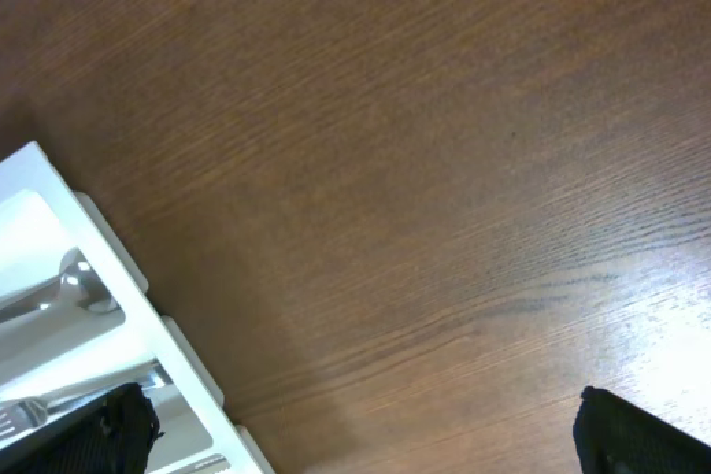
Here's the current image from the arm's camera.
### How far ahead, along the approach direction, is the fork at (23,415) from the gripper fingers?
18.2 centimetres

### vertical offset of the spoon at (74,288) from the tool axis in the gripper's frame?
down 9.2 centimetres

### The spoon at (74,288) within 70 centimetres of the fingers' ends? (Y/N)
Y

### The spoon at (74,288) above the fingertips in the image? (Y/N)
Y

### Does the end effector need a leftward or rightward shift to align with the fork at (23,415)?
left

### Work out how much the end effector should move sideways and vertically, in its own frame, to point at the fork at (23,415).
left 26.4 centimetres; down 19.2 centimetres

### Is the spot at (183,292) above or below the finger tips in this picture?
above

